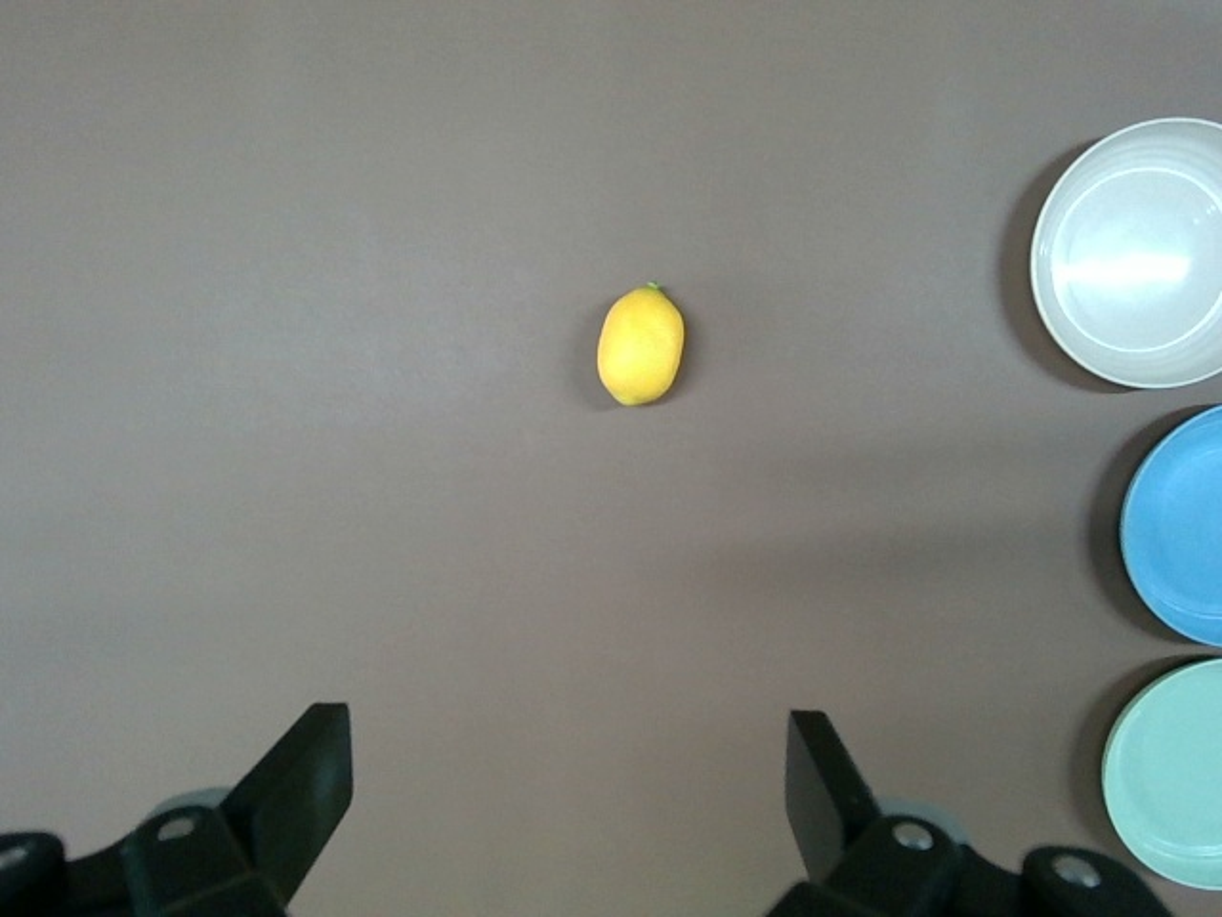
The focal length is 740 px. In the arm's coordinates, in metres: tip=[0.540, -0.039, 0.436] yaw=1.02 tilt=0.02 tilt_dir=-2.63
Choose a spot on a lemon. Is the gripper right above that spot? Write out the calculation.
Lemon: at (642, 329)
Where the gripper would land: (616, 502)
Offset right in the image ≈ 0.023 m
Offset up in the image ≈ 0.131 m
Image right, in the arm's axes = (cos(yaw), sin(yaw)) = (cos(1.02), sin(1.02)) = (0.523, 0.852)
Image up, in the arm's axes = (-sin(yaw), cos(yaw)) = (-0.852, 0.523)
Move = offset right × image right + offset up × image up = 0.023 × (0.523, 0.852) + 0.131 × (-0.852, 0.523) = (-0.100, 0.088) m
Goal = tip + move = (0.540, -0.039) + (-0.100, 0.088) = (0.440, 0.049) m
Distance to move = √((-0.100)² + 0.088²) = 0.133 m
Lined up (within 0.02 m)? 0.133 ≥ 0.02, so no
